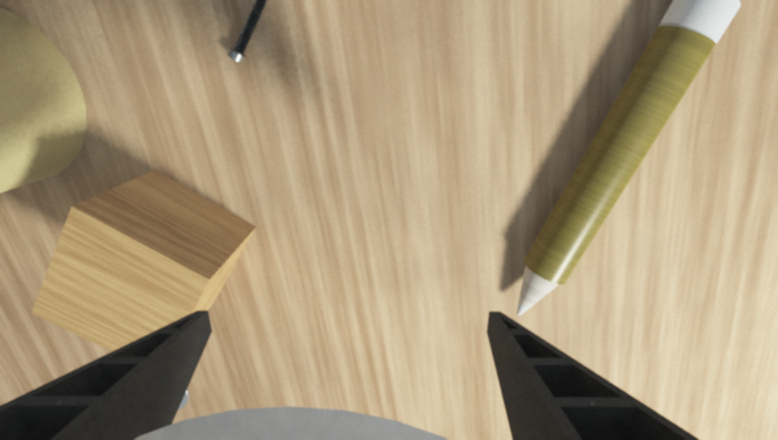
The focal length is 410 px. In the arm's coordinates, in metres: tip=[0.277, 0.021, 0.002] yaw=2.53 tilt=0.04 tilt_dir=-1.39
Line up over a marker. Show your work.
Marker: pixel (624, 140)
Spot straight below the gripper: (369, 223)
Offset right in the picture ≈ 0.090 m
Offset up in the picture ≈ 0.040 m
Picture right, in the arm's axes = (cos(yaw), sin(yaw)) = (cos(2.53), sin(2.53)) = (-0.819, 0.574)
Picture up, in the arm's axes = (-sin(yaw), cos(yaw)) = (-0.574, -0.819)
Move = offset right × picture right + offset up × picture up = 0.090 × (-0.819, 0.574) + 0.040 × (-0.574, -0.819) = (-0.097, 0.019) m
New position = tip + move = (0.277, 0.021) + (-0.097, 0.019) = (0.180, 0.040) m
Distance to move = √((-0.097)² + 0.019²) = 0.099 m
Lined up to begin with (within 0.02 m)? 0.099 ≥ 0.02, so no
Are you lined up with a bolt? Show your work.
Bolt: pixel (247, 32)
Spot straight below the gripper: (369, 223)
Offset right in the picture ≈ -0.042 m
Offset up in the picture ≈ 0.074 m
Picture right, in the arm's axes = (cos(yaw), sin(yaw)) = (cos(2.53), sin(2.53)) = (-0.819, 0.574)
Picture up, in the arm's axes = (-sin(yaw), cos(yaw)) = (-0.574, -0.819)
Move = offset right × picture right + offset up × picture up = -0.042 × (-0.819, 0.574) + 0.074 × (-0.574, -0.819) = (-0.008, -0.085) m
New position = tip + move = (0.277, 0.021) + (-0.008, -0.085) = (0.269, -0.064) m
Distance to move = √((-0.008)² + (-0.085)²) = 0.085 m
Lined up (within 0.02 m)? 0.085 ≥ 0.02, so no
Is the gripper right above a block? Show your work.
Block: pixel (138, 260)
Spot straight below the gripper: (369, 223)
Offset right in the picture ≈ -0.071 m
Offset up in the picture ≈ 0.004 m
Picture right, in the arm's axes = (cos(yaw), sin(yaw)) = (cos(2.53), sin(2.53)) = (-0.819, 0.574)
Picture up, in the arm's axes = (-sin(yaw), cos(yaw)) = (-0.574, -0.819)
Move = offset right × picture right + offset up × picture up = -0.071 × (-0.819, 0.574) + 0.004 × (-0.574, -0.819) = (0.056, -0.044) m
New position = tip + move = (0.277, 0.021) + (0.056, -0.044) = (0.333, -0.023) m
Distance to move = √(0.056² + (-0.044)²) = 0.071 m
Lined up (within 0.02 m)? 0.071 ≥ 0.02, so no
